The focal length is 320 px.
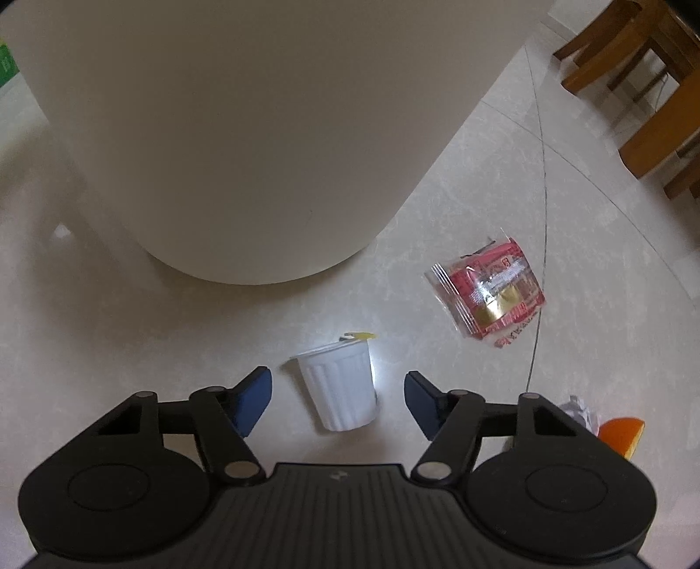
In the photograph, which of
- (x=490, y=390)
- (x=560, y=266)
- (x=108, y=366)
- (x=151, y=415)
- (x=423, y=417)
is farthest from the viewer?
(x=560, y=266)

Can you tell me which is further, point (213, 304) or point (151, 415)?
point (213, 304)

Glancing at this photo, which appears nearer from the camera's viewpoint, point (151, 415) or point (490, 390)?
point (151, 415)

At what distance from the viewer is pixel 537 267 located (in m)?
0.26

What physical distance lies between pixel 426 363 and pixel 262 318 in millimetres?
112

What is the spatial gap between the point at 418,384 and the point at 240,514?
0.279ft

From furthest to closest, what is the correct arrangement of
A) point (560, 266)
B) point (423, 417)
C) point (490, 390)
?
point (560, 266), point (490, 390), point (423, 417)

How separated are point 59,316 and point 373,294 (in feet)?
0.77

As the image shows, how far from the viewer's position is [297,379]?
0.20m

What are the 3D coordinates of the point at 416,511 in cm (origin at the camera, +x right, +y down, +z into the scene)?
(1.3, 3.6, 4.5)

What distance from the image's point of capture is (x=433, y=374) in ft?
0.69

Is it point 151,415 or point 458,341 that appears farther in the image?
point 458,341

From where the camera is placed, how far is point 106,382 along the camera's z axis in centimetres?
16.9

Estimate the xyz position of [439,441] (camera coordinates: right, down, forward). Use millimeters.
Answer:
(24, 33, 67)

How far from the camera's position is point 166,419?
79mm

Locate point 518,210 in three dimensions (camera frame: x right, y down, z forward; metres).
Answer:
(0.179, -0.087, 0.279)

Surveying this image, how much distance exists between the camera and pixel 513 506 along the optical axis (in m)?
0.04

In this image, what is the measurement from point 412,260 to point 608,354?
243mm

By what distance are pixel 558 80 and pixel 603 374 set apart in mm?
666

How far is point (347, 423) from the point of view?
17.0 centimetres

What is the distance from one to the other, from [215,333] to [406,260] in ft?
0.47

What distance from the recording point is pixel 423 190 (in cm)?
26.0

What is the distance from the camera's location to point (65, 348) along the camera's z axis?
0.551 feet
